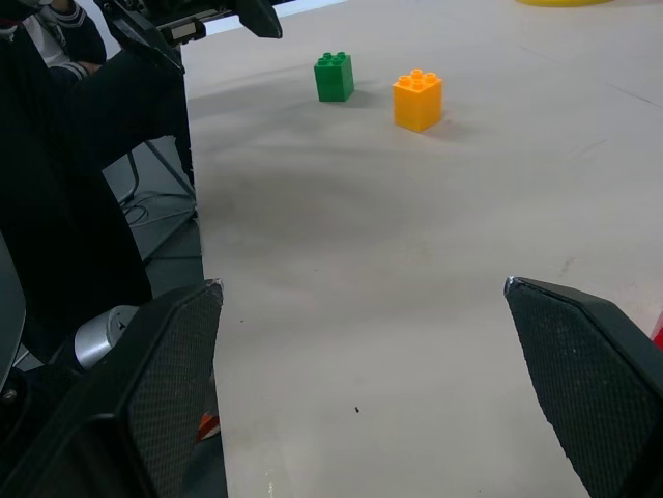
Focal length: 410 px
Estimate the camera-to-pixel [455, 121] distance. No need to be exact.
35 centimeters
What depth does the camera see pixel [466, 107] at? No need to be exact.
36 centimeters
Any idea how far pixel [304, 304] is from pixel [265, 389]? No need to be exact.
5 centimeters
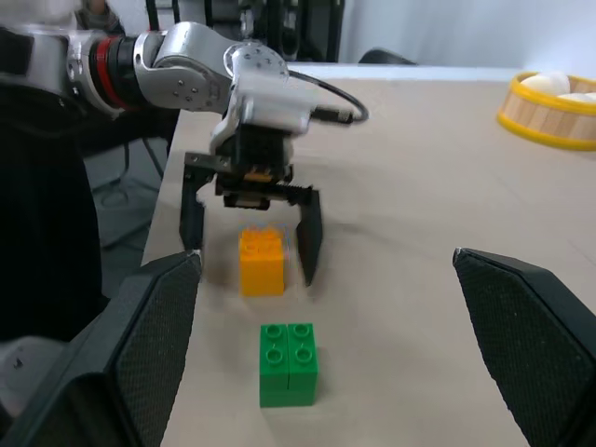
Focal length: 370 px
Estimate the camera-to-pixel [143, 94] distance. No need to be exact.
29 centimeters
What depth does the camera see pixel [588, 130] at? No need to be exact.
51 centimeters
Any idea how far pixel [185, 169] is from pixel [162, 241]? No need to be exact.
8 centimeters
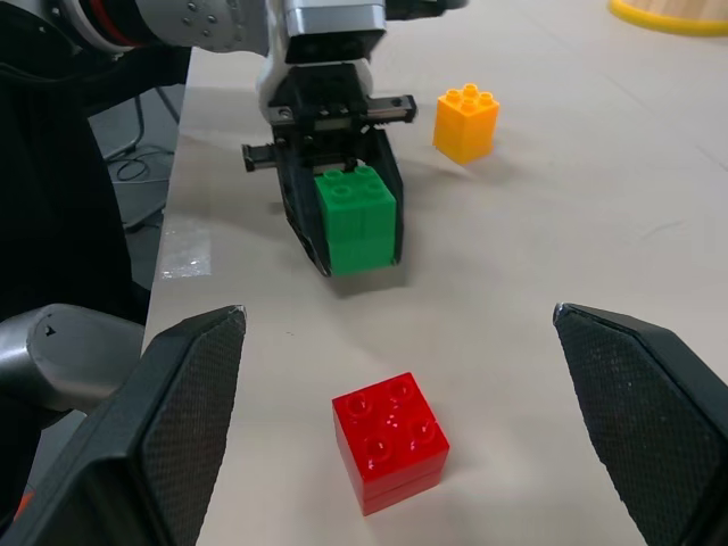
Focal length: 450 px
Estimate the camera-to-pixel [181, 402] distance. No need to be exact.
7 centimeters
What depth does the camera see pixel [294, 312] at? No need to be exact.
22 centimeters
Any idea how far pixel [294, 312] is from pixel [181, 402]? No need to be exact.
15 centimeters
